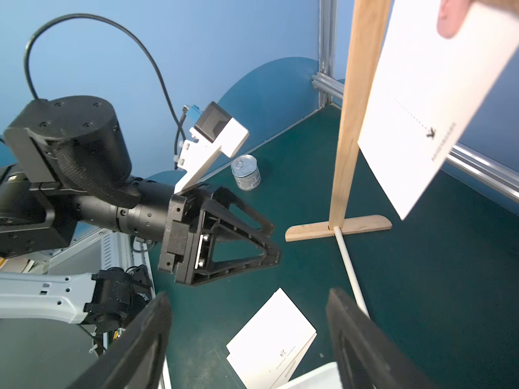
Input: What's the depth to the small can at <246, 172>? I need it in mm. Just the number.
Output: 585
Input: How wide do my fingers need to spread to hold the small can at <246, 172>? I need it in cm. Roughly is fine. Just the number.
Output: 7
